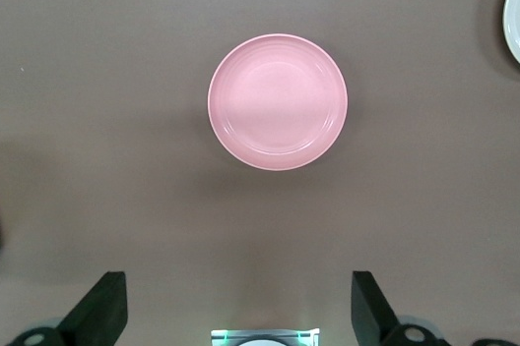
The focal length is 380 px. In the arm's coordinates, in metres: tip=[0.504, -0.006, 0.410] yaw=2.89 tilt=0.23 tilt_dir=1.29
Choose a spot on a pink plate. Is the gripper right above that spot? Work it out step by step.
Pink plate: pixel (277, 91)
Where the gripper would land: (258, 91)
Error right in the image ≈ 0.028 m
Error up in the image ≈ -0.001 m
Image right, in the arm's axes = (cos(yaw), sin(yaw)) = (cos(2.89), sin(2.89)) = (-0.969, 0.249)
Image up, in the arm's axes = (-sin(yaw), cos(yaw)) = (-0.249, -0.969)
Move = error right × image right + error up × image up = 0.028 × (-0.969, 0.249) + (-0.001) × (-0.249, -0.969) = (-0.027, 0.008) m
Goal = tip + move = (0.504, -0.006) + (-0.027, 0.008) = (0.477, 0.002) m
Length of the move = √((-0.027)² + 0.008²) = 0.028 m
Lined up (within 0.02 m)? 0.028 ≥ 0.02, so no
